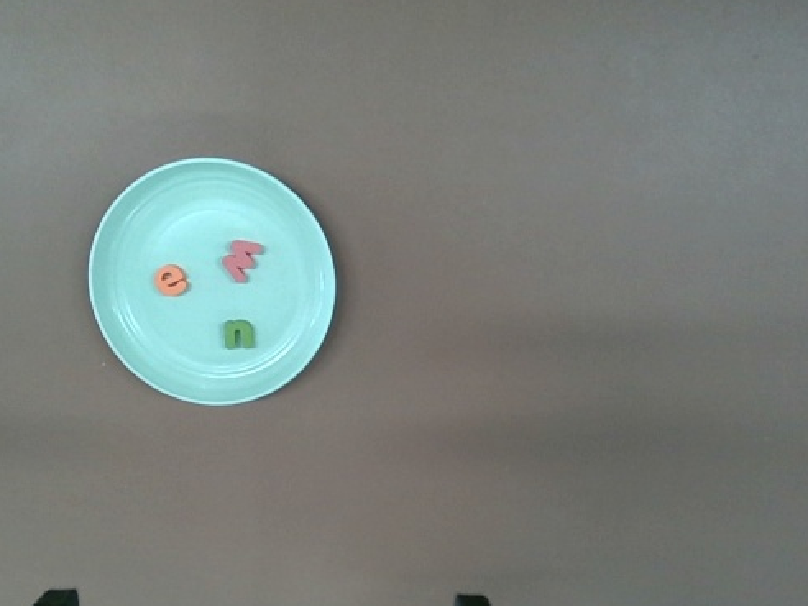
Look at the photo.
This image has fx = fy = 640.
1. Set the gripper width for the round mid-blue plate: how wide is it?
Maybe 19.8 centimeters.
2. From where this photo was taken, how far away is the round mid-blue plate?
Roughly 54.3 centimeters.
